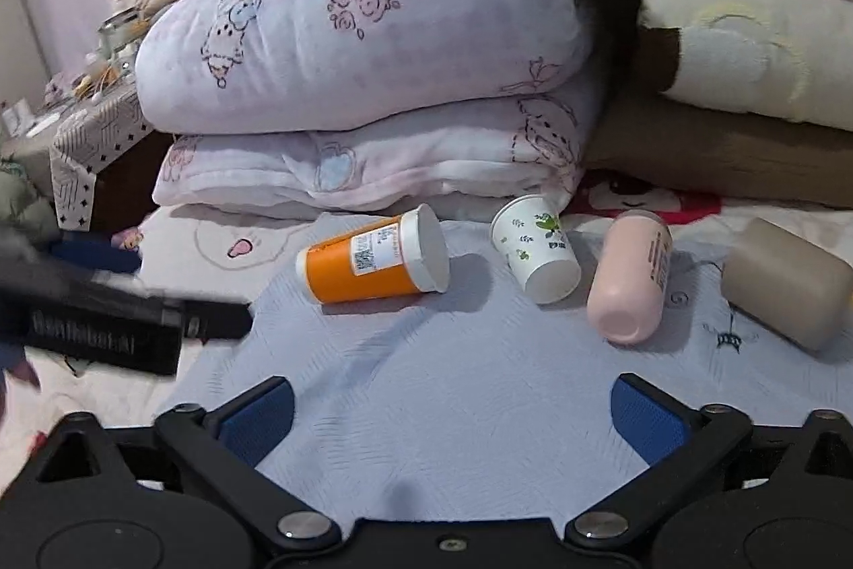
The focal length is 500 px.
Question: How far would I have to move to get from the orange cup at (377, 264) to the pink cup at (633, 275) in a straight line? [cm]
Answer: 21.5 centimeters

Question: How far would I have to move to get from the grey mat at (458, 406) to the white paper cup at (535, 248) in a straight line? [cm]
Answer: 14.4 centimeters

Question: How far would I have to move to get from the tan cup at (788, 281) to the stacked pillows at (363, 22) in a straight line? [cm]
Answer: 43.6 centimeters

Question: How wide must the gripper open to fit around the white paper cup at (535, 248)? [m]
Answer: 0.057 meters

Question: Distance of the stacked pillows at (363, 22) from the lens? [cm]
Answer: 44.1 centimeters

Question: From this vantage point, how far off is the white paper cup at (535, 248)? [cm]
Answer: 41.4 centimeters

